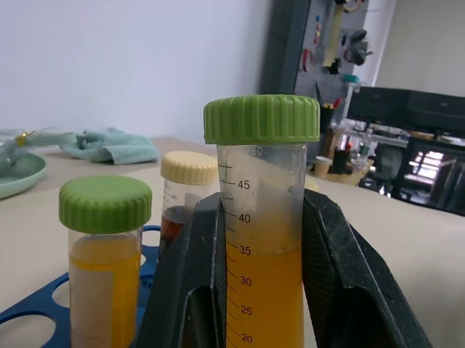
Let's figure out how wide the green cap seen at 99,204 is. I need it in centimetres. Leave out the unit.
3.4

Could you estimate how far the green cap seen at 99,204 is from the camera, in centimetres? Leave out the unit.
10.5

